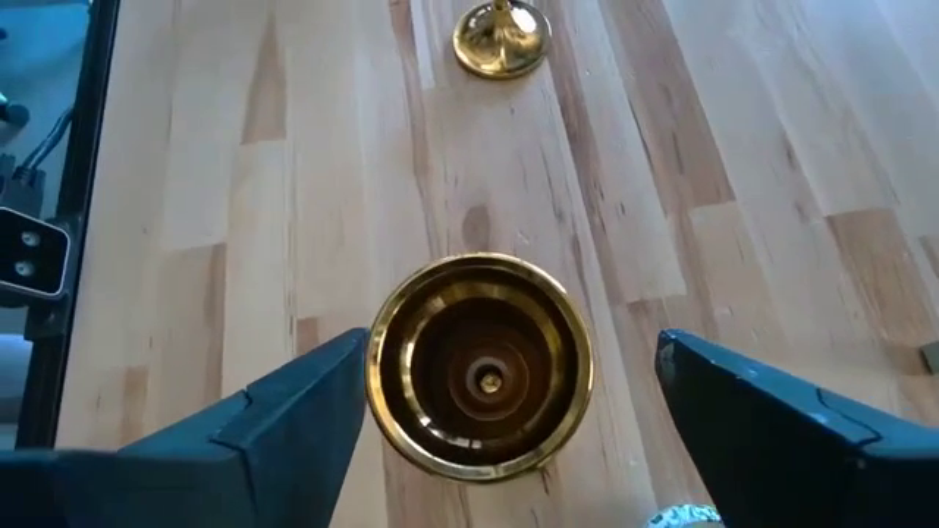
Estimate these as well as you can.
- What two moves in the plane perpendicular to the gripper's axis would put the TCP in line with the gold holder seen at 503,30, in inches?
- Move 0.2 in right and 3.6 in up.
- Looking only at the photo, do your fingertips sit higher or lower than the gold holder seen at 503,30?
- In the photo, the fingertips appear lower than the gold holder seen at 503,30.
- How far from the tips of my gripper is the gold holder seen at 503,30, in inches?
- Around 10.7 in, I'd say.
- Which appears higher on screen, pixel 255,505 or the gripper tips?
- In the image, the gripper tips appear higher than pixel 255,505.
